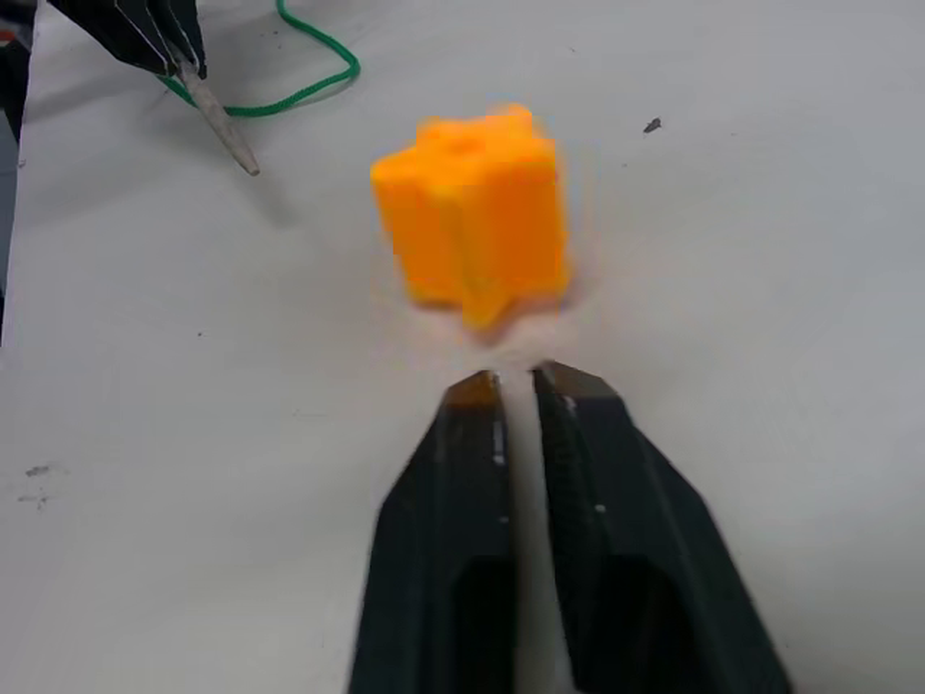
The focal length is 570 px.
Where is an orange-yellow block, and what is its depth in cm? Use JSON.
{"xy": [470, 208], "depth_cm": 9.2}
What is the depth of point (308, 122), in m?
0.167
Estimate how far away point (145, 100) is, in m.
0.188
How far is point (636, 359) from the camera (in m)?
0.105
